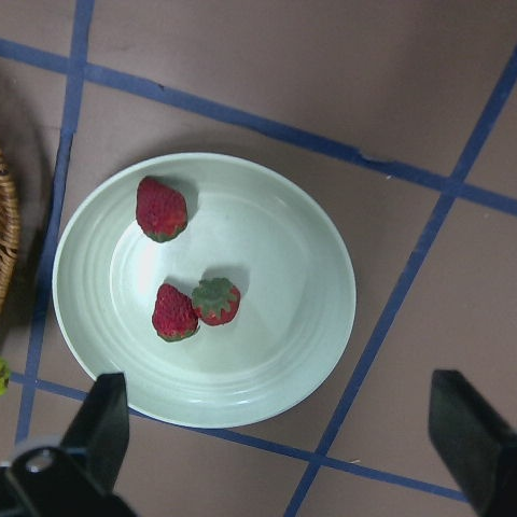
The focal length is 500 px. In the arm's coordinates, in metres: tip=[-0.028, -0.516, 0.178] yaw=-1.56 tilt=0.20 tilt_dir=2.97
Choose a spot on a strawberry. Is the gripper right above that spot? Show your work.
Strawberry: at (162, 207)
Going straight down, the gripper lands at: (274, 213)
Gap right in the picture ≈ -0.066 m
Gap up in the picture ≈ 0.010 m
Picture right, in the arm's axes = (cos(yaw), sin(yaw)) = (cos(-1.56), sin(-1.56)) = (0.011, -1.000)
Picture up, in the arm's axes = (-sin(yaw), cos(yaw)) = (1.000, 0.011)
Move = gap right × picture right + gap up × picture up = -0.066 × (0.011, -1.000) + 0.010 × (1.000, 0.011) = (0.009, 0.066) m
Target = tip + move = (-0.028, -0.516) + (0.009, 0.066) = (-0.019, -0.450) m
Distance to move = √(0.009² + 0.066²) = 0.067 m
Lined up (within 0.02 m)? 0.067 ≥ 0.02, so no
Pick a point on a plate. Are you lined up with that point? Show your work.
Plate: at (255, 232)
Going straight down, the gripper lands at: (274, 213)
Gap right in the picture ≈ -0.011 m
Gap up in the picture ≈ -0.014 m
Picture right, in the arm's axes = (cos(yaw), sin(yaw)) = (cos(-1.56), sin(-1.56)) = (0.011, -1.000)
Picture up, in the arm's axes = (-sin(yaw), cos(yaw)) = (1.000, 0.011)
Move = gap right × picture right + gap up × picture up = -0.011 × (0.011, -1.000) + (-0.014) × (1.000, 0.011) = (-0.014, 0.011) m
Target = tip + move = (-0.028, -0.516) + (-0.014, 0.011) = (-0.042, -0.505) m
Distance to move = √((-0.014)² + 0.011²) = 0.018 m
Lined up (within 0.02 m)? 0.018 < 0.02, so yes
